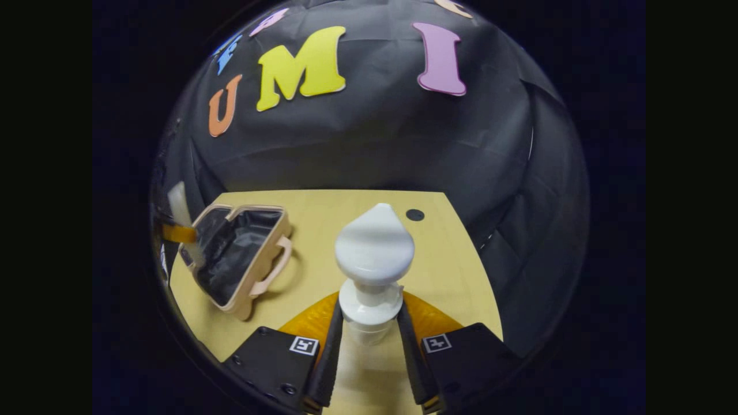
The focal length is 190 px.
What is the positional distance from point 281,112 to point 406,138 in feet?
1.47

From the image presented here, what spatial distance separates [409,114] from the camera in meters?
0.49

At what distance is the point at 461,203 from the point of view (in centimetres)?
72.3

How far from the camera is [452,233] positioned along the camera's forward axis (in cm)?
46.5

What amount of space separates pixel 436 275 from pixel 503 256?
76.3 centimetres

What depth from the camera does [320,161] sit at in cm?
63.0

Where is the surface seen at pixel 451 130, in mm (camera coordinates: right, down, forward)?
(286, -359, 518)

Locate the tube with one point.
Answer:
(179,207)

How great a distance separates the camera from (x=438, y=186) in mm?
673

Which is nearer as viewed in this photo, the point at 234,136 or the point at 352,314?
the point at 352,314

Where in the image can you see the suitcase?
[242, 253]

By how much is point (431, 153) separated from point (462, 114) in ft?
0.66

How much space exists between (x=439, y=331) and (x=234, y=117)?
85.9 cm

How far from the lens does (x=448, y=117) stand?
0.49m

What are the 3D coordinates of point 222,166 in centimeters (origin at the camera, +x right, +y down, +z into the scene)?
(-65.2, -30.0, 63.1)

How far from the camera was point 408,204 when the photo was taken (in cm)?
58.6

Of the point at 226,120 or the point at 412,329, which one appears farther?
the point at 226,120

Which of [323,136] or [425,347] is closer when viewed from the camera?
[425,347]

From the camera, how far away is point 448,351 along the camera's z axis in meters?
0.06
